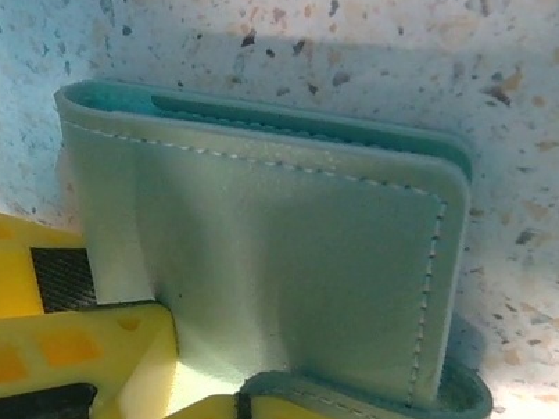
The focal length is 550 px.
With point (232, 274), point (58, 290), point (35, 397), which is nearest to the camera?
point (35, 397)

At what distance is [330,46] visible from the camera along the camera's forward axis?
0.278 ft

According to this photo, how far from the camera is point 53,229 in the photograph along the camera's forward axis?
0.416ft

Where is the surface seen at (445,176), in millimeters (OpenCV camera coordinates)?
(21, -4, 69)

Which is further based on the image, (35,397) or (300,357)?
(300,357)

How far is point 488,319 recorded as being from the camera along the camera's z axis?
9.2cm

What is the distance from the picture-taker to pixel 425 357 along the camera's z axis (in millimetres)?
82

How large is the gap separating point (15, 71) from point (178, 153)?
5.8cm

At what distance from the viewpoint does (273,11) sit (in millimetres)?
87

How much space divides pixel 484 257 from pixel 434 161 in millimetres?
26

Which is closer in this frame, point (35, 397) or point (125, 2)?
point (35, 397)

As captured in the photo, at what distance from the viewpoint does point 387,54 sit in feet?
0.268

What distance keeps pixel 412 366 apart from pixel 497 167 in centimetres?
3.2

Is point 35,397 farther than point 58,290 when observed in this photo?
No

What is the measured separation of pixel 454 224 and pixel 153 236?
0.054 m

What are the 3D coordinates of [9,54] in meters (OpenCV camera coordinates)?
(-0.060, -0.035, 0.118)

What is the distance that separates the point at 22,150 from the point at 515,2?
11.0 centimetres

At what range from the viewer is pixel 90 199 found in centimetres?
10.5

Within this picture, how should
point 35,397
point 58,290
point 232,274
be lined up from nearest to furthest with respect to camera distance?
point 35,397, point 232,274, point 58,290

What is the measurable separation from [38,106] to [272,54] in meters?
0.062

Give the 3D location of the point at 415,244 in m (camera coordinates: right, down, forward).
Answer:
(0.018, 0.005, 0.075)

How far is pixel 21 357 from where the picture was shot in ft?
0.259

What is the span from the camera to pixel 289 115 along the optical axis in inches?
3.56
